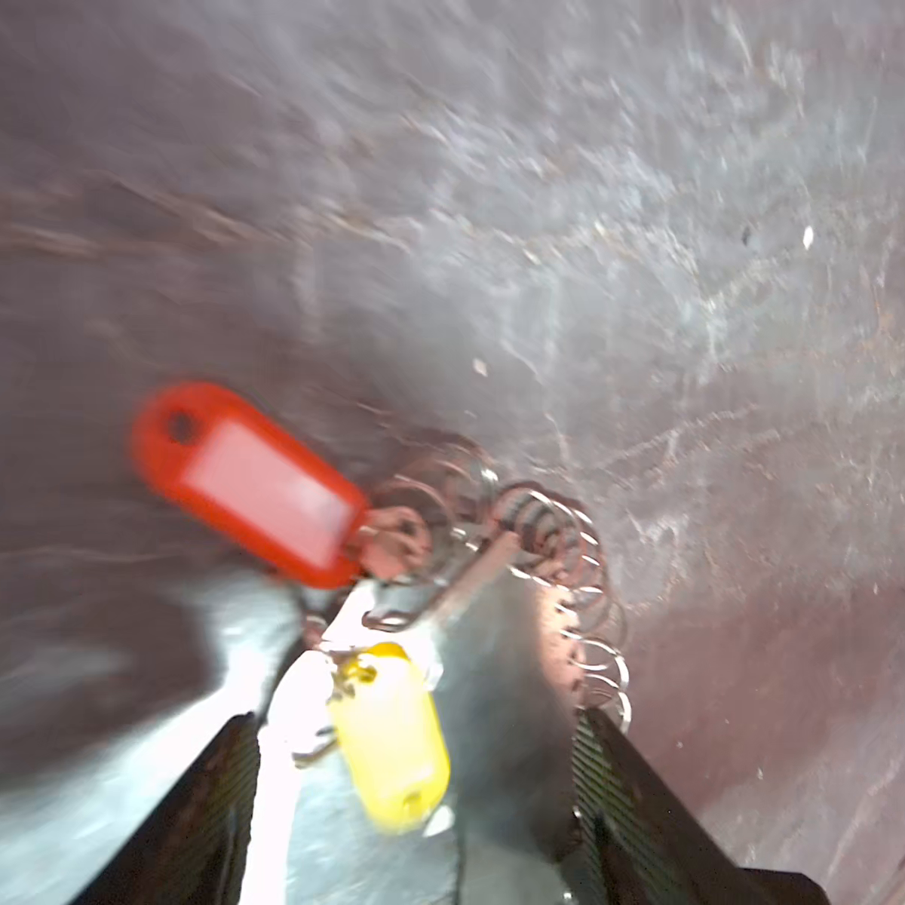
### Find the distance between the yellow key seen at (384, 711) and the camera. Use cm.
11.7

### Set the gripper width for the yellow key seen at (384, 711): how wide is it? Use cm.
2.3

